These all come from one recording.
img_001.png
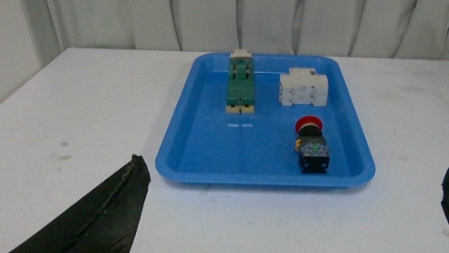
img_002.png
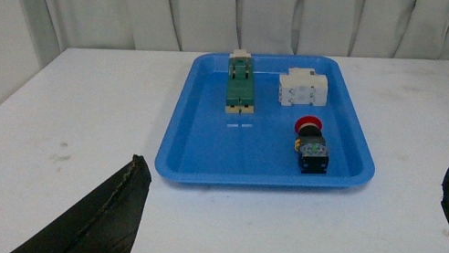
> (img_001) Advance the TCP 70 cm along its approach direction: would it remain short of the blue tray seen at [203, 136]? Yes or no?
No.
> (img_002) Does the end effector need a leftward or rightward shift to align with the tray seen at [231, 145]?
Confirmed: left.
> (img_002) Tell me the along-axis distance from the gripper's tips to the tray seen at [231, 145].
It's 32.1 cm.
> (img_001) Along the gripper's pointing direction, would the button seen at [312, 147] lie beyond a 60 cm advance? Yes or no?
No.
